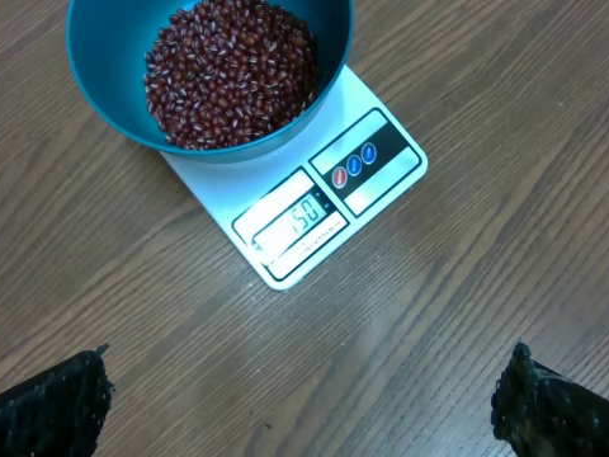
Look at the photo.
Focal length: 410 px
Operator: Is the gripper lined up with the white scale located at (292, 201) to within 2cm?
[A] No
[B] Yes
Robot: A
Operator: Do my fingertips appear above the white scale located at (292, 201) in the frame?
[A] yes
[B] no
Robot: B
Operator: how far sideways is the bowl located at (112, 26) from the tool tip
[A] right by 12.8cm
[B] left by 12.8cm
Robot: B
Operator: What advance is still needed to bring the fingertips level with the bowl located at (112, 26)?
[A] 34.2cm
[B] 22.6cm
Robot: B
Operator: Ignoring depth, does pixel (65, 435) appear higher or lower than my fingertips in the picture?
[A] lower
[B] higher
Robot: A
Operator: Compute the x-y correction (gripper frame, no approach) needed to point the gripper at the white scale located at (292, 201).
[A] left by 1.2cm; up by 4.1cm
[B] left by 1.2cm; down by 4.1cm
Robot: B
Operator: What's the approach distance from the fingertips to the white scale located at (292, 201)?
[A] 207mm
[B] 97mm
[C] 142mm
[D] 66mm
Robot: A
